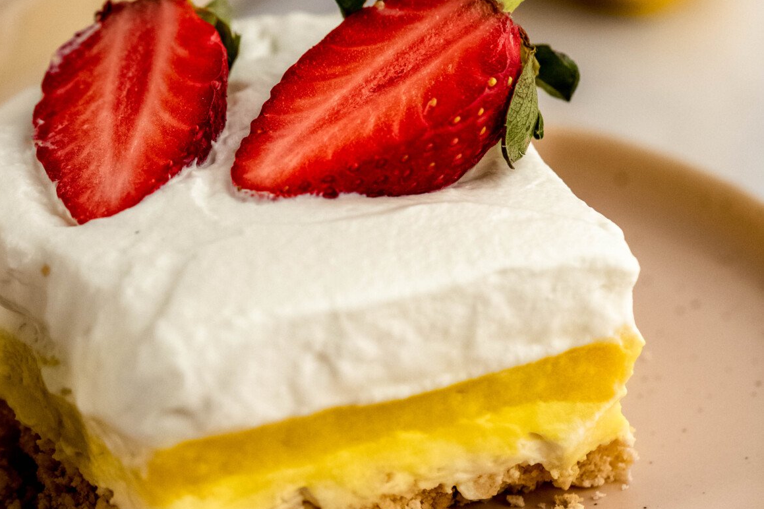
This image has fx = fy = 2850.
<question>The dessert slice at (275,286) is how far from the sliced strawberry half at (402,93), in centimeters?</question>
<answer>Around 3.1 centimeters.</answer>
